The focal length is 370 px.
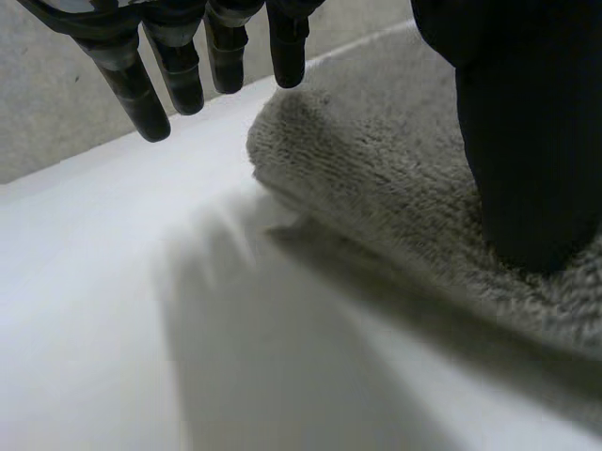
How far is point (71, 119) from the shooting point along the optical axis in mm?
567

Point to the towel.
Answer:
(396,189)

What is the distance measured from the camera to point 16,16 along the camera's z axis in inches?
19.58

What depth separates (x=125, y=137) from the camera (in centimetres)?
58.9

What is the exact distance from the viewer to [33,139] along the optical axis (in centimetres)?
55.5

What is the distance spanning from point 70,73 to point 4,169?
177 mm

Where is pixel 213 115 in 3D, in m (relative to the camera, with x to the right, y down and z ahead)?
(-0.136, -0.174, 0.563)

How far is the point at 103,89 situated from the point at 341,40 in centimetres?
43.4

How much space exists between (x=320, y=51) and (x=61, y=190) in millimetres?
501

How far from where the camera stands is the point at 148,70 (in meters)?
0.59

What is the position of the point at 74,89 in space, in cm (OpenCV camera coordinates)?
(-34.4, -21.1, 55.5)

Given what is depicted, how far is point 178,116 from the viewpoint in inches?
23.79

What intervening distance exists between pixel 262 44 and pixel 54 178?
401 mm

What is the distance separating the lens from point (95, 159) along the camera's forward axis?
0.54 metres

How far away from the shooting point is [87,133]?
1.911 feet
